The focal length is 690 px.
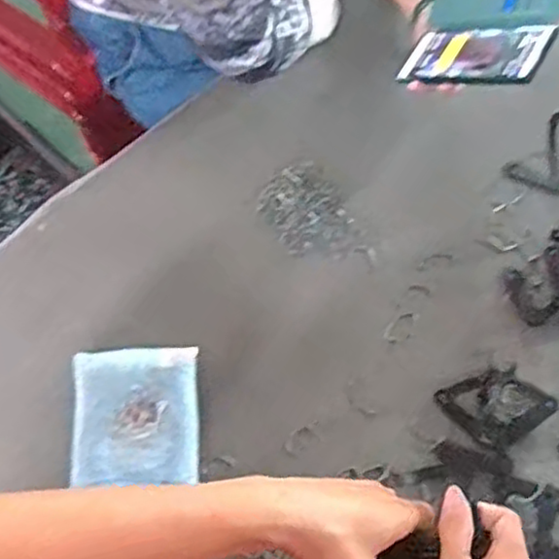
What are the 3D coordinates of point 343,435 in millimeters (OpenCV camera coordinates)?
(66, 157, 685)

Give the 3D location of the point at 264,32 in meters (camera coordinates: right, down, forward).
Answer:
(-0.014, -0.280, 0.791)

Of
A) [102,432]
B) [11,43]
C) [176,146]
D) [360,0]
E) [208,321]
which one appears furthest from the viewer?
[11,43]

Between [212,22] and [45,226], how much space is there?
0.290 metres

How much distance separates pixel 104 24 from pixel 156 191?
0.305m

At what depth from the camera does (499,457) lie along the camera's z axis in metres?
0.674

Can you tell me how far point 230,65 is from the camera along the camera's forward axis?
820mm

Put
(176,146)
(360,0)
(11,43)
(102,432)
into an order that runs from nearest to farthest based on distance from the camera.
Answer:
(102,432), (176,146), (360,0), (11,43)

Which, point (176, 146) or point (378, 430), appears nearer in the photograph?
point (378, 430)

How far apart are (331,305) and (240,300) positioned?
0.098 meters

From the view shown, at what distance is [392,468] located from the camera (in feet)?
2.205

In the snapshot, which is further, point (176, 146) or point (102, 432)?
point (176, 146)

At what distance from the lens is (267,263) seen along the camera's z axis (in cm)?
76.8

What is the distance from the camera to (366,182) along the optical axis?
0.813 meters

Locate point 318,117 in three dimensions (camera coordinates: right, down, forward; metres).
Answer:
(0.050, -0.198, 0.844)

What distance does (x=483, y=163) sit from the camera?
81.6 cm

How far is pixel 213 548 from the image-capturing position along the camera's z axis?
36.0cm

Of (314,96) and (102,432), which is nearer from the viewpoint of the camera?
(102,432)

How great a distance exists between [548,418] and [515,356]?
0.237ft

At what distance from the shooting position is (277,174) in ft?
2.626

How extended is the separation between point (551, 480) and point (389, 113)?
18.84 inches

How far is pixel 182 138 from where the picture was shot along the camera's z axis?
2.711 ft

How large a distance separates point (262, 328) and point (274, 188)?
0.546 ft
